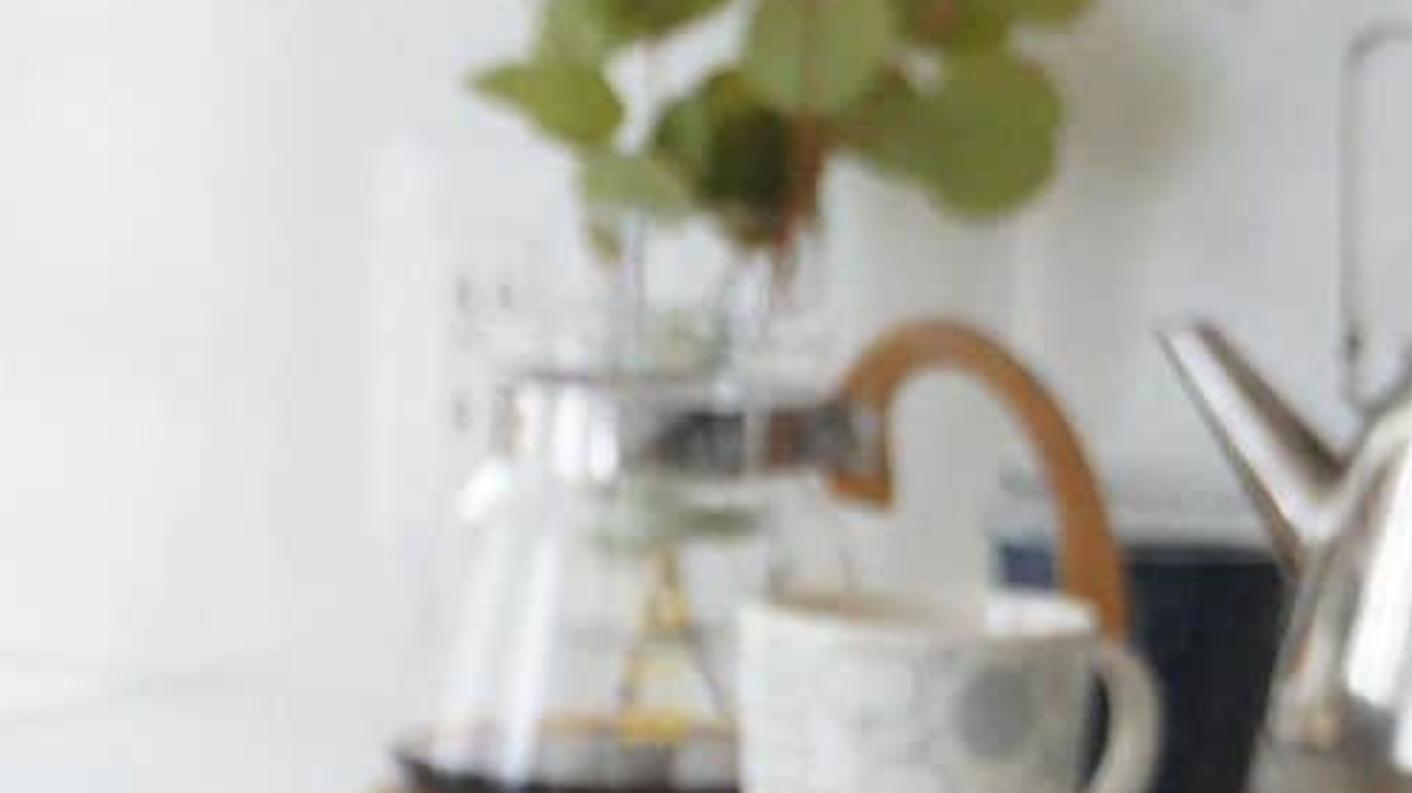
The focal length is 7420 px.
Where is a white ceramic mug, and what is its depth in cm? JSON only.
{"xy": [928, 768], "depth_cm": 190.9}
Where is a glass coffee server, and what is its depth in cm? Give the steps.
Position in the image: (674, 549)
Opposite edges: (397, 757), (982, 332)
Size in the image = sqrt((982 - 397)^2 + (757 - 332)^2) = 723 px
True size: about 19.9 cm
Depth = focal length * true size / size in the image = 7420 * 19.9 / 723 = 204.2 cm
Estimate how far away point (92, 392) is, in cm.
241.0
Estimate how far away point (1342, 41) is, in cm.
224.3
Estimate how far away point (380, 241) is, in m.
2.329
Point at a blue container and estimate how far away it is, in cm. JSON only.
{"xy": [1179, 620], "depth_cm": 220.6}
